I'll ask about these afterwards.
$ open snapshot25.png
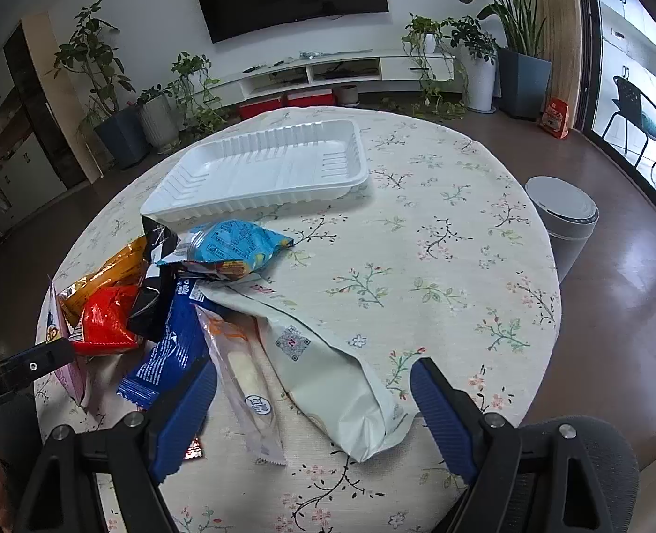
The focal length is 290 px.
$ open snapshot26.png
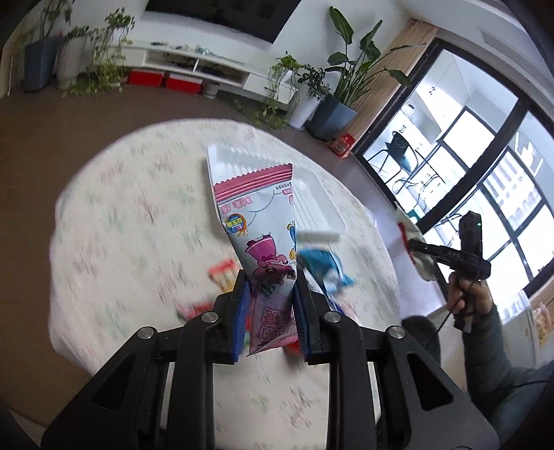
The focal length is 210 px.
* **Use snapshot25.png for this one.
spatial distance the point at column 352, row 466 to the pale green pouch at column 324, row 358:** 0.064m
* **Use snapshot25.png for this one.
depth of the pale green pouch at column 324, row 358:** 0.148m
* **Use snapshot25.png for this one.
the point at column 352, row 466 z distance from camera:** 0.128m
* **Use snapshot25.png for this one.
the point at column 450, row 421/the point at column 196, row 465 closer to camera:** the point at column 450, row 421
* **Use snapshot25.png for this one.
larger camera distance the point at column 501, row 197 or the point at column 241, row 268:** the point at column 501, row 197
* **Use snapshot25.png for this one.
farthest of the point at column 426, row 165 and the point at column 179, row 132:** the point at column 179, row 132
